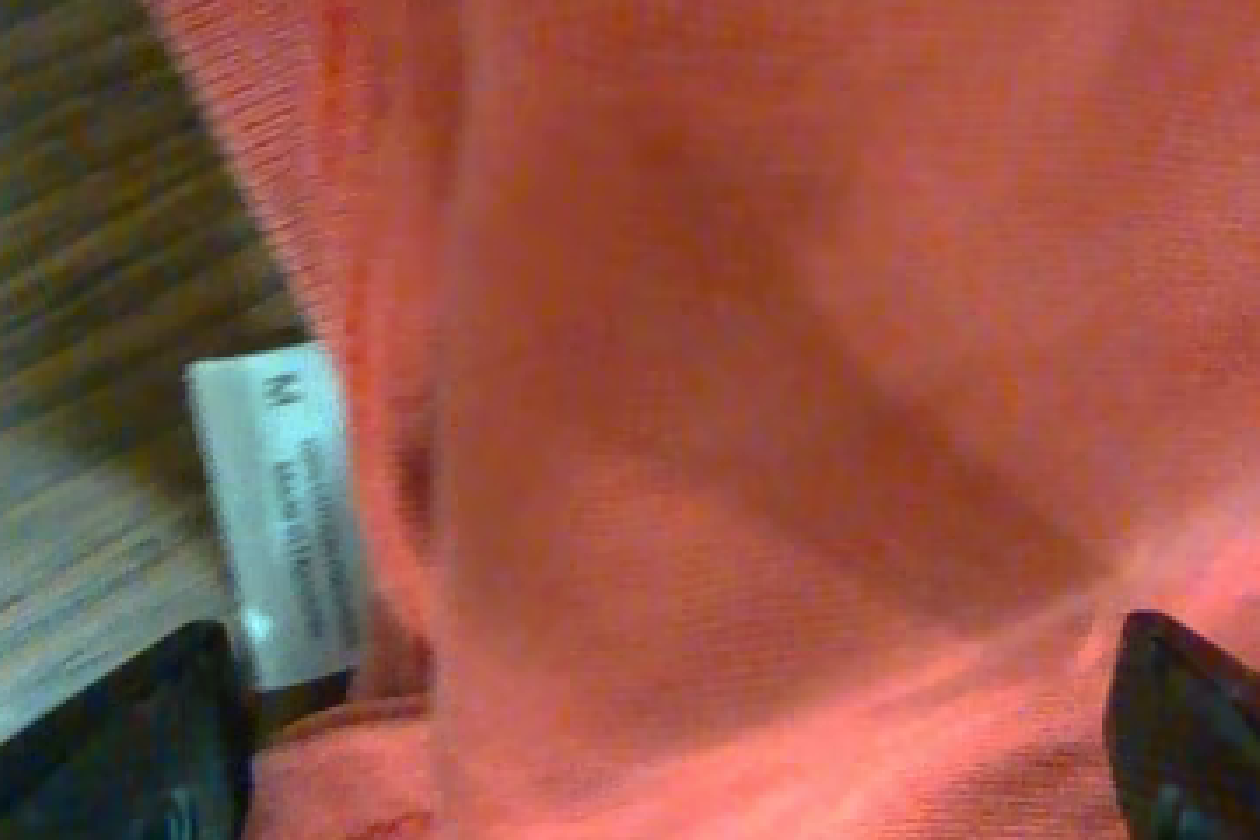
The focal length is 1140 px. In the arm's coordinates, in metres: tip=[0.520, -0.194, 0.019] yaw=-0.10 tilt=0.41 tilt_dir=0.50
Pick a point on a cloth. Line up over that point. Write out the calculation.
Cloth: pixel (1006, 92)
Spot straight below the gripper: (675, 677)
Gap right in the image ≈ 0.027 m
Gap up in the image ≈ 0.048 m
Image right, in the arm's axes = (cos(yaw), sin(yaw)) = (cos(-0.10), sin(-0.10)) = (0.995, -0.100)
Image up, in the arm's axes = (-sin(yaw), cos(yaw)) = (0.100, 0.995)
Move = gap right · image right + gap up · image up = 0.027 · (0.995, -0.100) + 0.048 · (0.100, 0.995) = (0.032, 0.045) m
Goal = tip + move = (0.520, -0.194) + (0.032, 0.045) = (0.552, -0.149) m
Length of the move = √(0.032² + 0.045²) = 0.055 m
Lined up before moving (within 0.02 m)? 0.055 ≥ 0.02, so no
